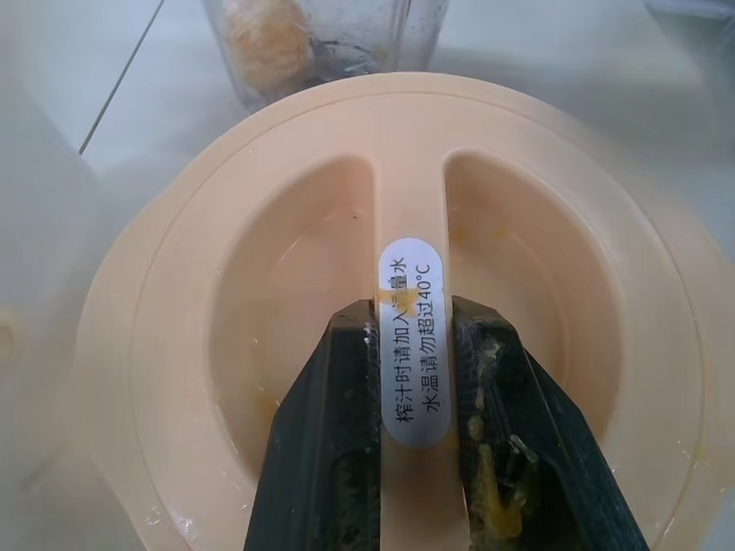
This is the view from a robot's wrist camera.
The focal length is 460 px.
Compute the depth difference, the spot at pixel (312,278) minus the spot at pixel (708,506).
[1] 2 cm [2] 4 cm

[2]

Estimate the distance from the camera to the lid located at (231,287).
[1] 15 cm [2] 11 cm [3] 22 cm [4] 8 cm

[2]

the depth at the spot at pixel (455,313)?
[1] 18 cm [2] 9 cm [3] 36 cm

[2]

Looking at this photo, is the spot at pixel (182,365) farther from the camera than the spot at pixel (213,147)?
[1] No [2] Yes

[1]

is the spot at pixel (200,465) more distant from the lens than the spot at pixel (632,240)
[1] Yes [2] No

[2]

